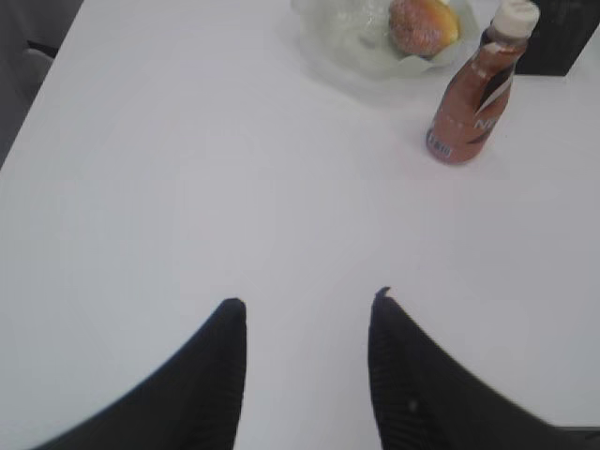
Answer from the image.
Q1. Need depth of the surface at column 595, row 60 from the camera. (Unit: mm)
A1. 596 millimeters.

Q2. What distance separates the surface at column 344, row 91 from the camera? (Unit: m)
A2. 0.534 meters.

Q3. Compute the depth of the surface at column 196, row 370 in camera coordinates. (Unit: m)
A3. 0.083 meters.

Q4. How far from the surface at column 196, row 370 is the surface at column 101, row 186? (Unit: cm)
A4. 39.5 centimeters.

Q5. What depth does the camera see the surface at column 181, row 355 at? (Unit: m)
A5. 0.089 meters.

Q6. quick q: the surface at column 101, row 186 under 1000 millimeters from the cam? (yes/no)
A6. Yes.

